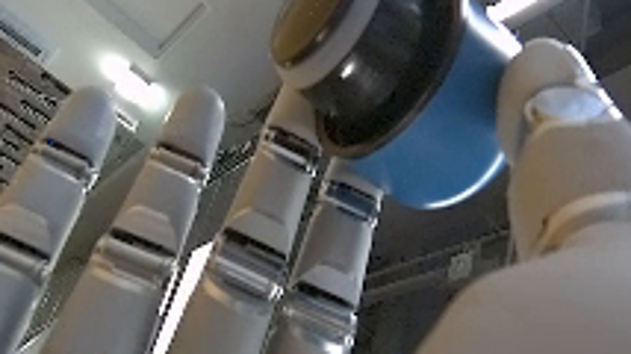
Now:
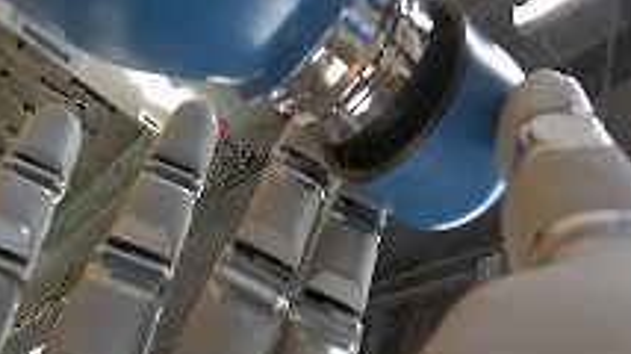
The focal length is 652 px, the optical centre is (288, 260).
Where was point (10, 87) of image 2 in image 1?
out of view
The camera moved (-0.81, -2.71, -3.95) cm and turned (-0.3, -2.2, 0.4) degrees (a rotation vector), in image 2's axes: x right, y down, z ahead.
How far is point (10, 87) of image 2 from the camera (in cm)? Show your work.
Match in image 1: out of view, so can't triangulate
Estimated depth ≈ 546.8 cm
